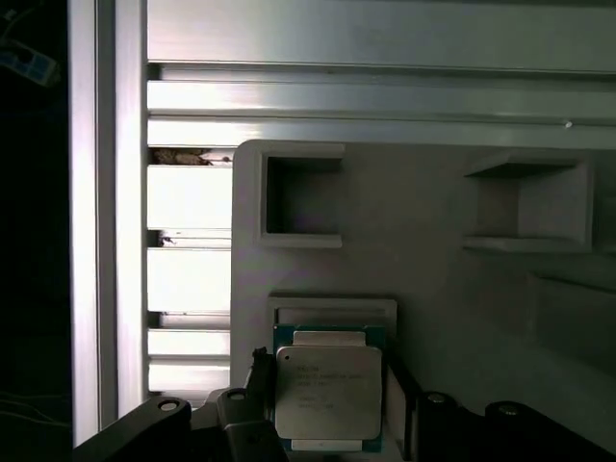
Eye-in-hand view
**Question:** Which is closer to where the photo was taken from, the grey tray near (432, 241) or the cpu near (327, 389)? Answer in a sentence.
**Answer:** The cpu is nearer.

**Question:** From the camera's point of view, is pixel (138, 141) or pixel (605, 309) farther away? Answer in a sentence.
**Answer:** Pixel (138, 141) is deeper.

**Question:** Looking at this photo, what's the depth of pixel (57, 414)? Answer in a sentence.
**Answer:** The depth is 1049 mm.

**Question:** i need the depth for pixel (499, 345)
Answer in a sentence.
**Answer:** I'd say 181 mm.

